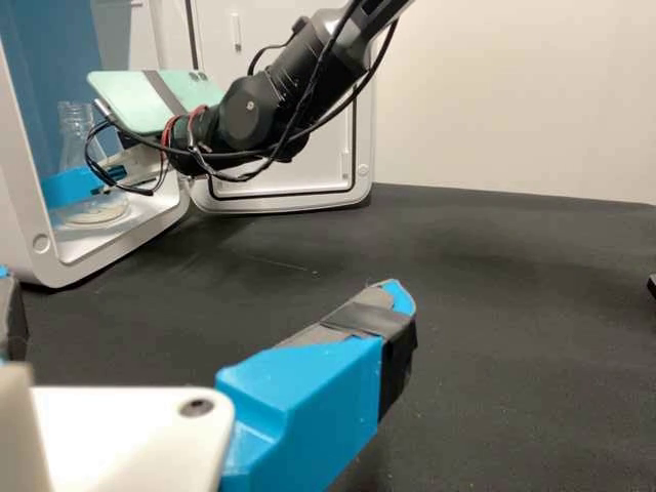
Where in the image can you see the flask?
[74, 131]

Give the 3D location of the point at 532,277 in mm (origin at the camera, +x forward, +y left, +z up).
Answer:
(492, -220, -32)

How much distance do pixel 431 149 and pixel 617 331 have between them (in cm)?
45.4

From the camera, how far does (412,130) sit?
2.553 ft

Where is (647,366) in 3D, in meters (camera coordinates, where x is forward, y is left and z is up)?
(0.359, -0.248, -0.092)

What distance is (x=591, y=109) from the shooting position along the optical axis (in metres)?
0.688

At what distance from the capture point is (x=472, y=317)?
422 millimetres

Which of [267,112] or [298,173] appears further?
[298,173]

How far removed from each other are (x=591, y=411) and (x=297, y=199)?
46.1 centimetres

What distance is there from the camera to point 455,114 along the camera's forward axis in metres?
0.749

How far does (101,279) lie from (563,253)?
1.712ft

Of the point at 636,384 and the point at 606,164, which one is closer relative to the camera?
the point at 636,384

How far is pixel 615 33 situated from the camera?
2.118 feet

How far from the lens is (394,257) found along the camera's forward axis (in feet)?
1.770

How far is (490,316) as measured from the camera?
42.4cm

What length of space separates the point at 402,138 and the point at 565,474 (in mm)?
607

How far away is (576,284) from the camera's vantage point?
0.477 m

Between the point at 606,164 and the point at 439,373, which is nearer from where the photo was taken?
the point at 439,373
